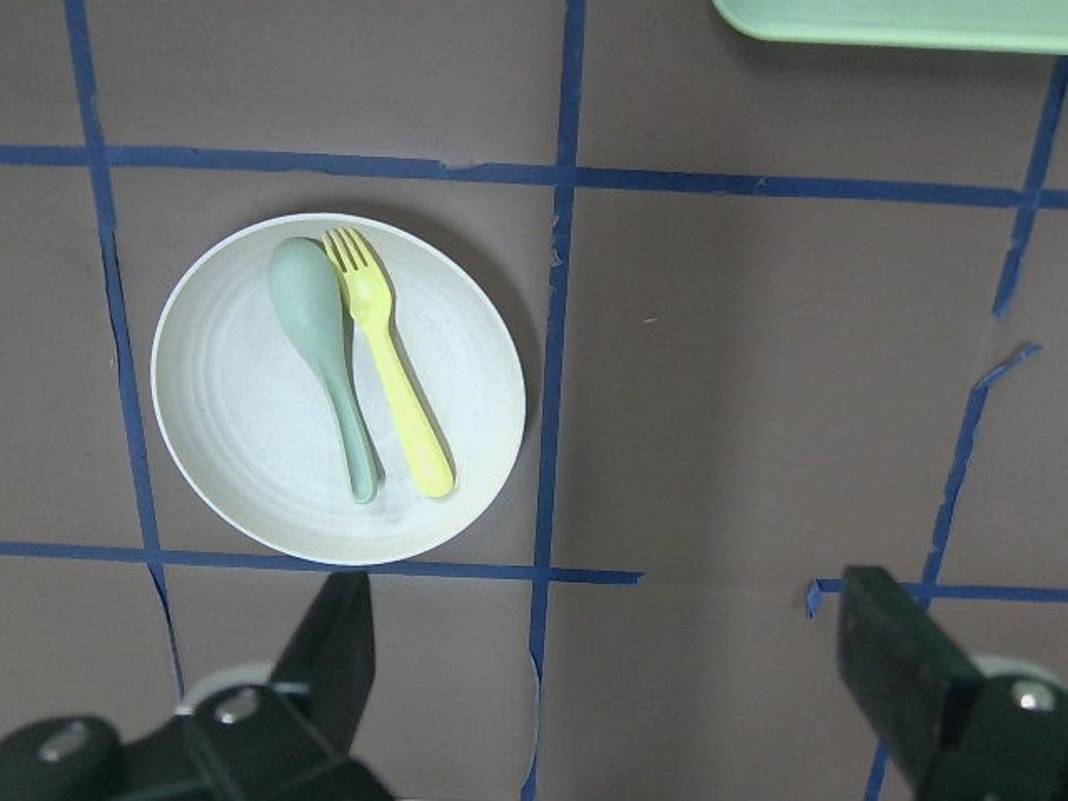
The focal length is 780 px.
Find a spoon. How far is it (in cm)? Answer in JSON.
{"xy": [306, 292], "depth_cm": 40.0}
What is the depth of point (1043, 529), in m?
0.47
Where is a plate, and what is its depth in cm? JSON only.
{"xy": [242, 413], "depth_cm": 44.5}
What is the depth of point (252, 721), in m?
0.10
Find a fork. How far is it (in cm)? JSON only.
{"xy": [369, 296], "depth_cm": 41.1}
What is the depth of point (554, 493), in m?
0.47
